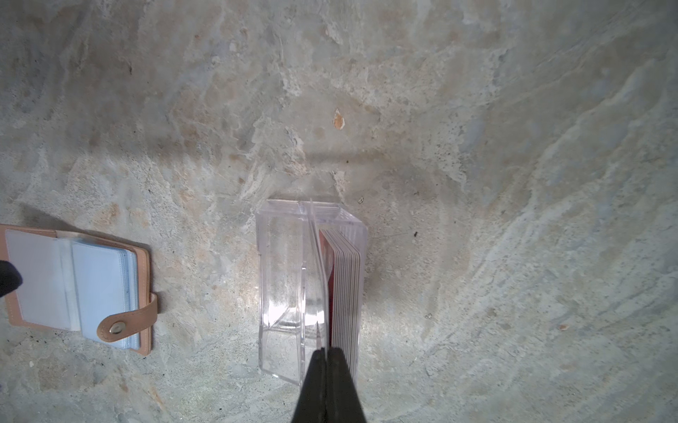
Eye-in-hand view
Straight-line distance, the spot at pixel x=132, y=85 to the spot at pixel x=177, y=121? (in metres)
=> About 0.048 m
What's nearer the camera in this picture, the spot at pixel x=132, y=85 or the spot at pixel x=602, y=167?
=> The spot at pixel x=602, y=167
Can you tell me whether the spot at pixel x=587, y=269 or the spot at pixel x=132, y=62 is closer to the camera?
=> The spot at pixel x=587, y=269
